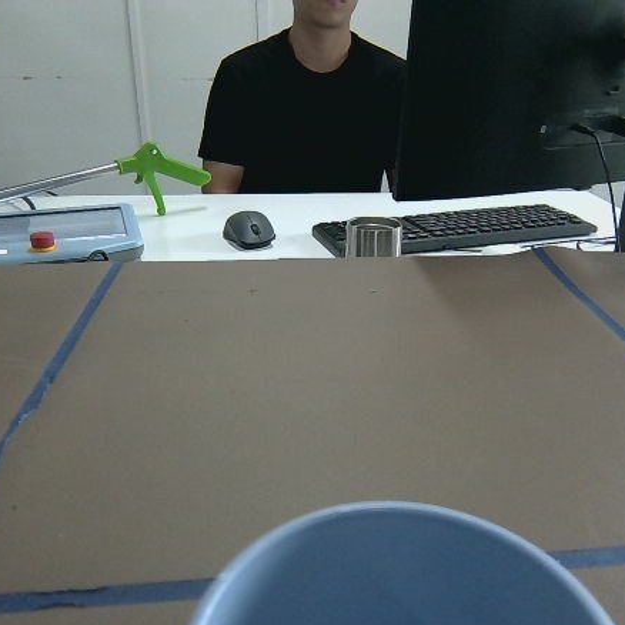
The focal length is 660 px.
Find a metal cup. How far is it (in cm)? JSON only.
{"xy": [373, 236], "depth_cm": 66.1}
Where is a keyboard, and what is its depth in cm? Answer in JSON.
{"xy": [465, 229], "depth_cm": 101.5}
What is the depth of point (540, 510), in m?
0.309
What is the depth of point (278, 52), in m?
1.398
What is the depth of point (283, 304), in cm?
52.7
